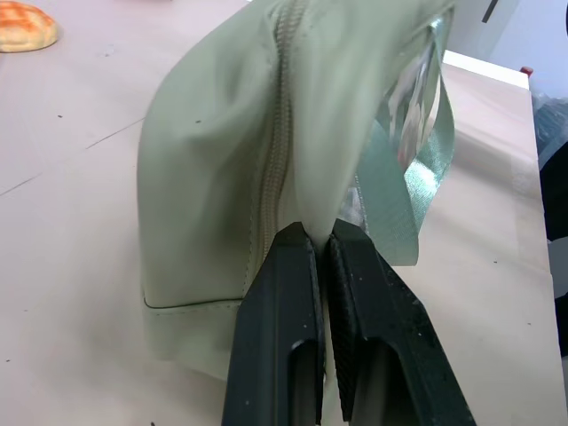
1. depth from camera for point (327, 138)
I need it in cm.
8.2 cm
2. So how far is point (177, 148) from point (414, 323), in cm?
6.9 cm
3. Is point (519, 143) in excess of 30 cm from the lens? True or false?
True
